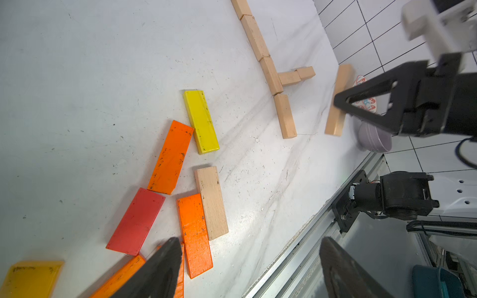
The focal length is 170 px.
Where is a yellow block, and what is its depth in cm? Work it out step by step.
Pixel: (194, 97)
Edges: (192, 91), (209, 151)
Apparent span = sqrt((209 - 192)^2 + (151 - 91)^2) = 62 px
Real span ≈ 8.8 cm
Distance = focal length * real span / apparent span = 170 * 8.8 / 62 = 24.1 cm
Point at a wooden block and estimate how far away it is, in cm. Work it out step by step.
Pixel: (164, 177)
Edges: (159, 192), (184, 125)
Apparent span = sqrt((184 - 159)^2 + (192 - 125)^2) = 72 px
Real span ≈ 8.6 cm
Distance = focal length * real span / apparent span = 170 * 8.6 / 72 = 20.3 cm
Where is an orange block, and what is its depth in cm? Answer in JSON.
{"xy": [194, 235], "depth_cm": 20.8}
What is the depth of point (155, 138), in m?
0.219
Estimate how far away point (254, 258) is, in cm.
25.9
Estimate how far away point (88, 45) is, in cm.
20.0
